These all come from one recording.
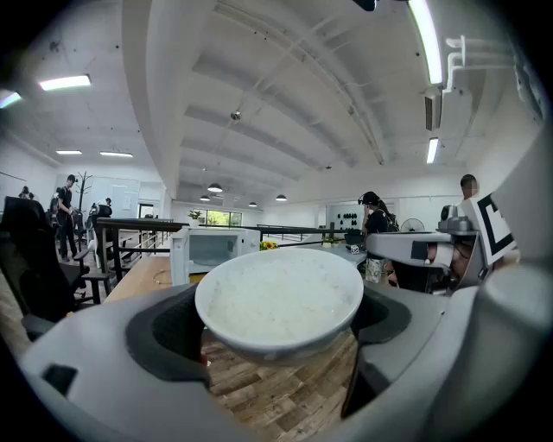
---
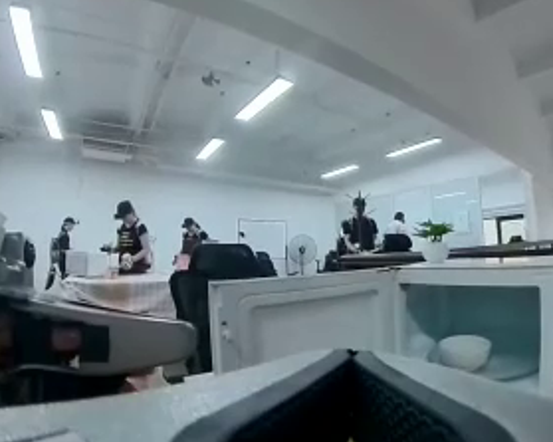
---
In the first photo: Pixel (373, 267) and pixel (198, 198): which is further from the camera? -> pixel (198, 198)
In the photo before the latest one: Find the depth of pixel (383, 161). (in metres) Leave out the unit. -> 3.5
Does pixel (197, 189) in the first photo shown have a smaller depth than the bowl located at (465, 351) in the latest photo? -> no
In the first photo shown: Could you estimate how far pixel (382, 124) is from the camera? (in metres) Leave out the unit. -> 2.2
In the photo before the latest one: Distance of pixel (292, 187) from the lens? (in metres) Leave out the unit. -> 6.7
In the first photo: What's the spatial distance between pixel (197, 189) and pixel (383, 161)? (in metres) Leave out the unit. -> 8.2
